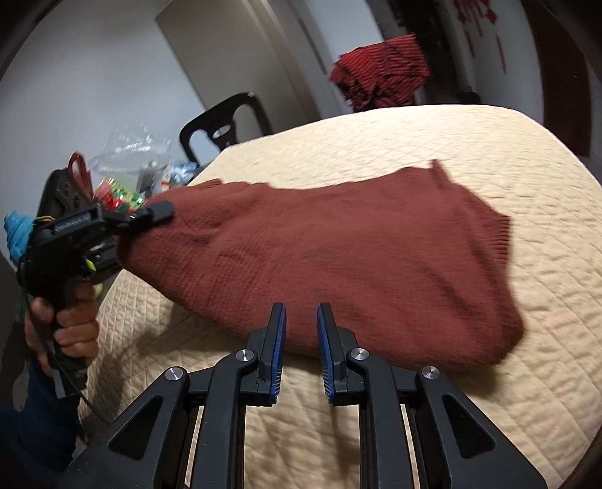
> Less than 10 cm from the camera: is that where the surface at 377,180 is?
no
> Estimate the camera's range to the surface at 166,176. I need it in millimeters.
Around 529 mm.
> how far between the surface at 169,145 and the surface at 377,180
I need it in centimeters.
Around 55.9 cm.
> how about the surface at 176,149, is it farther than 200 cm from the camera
no
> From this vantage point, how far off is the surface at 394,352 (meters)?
Depth: 0.105 m.
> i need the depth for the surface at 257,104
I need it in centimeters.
That's 68.7 cm.
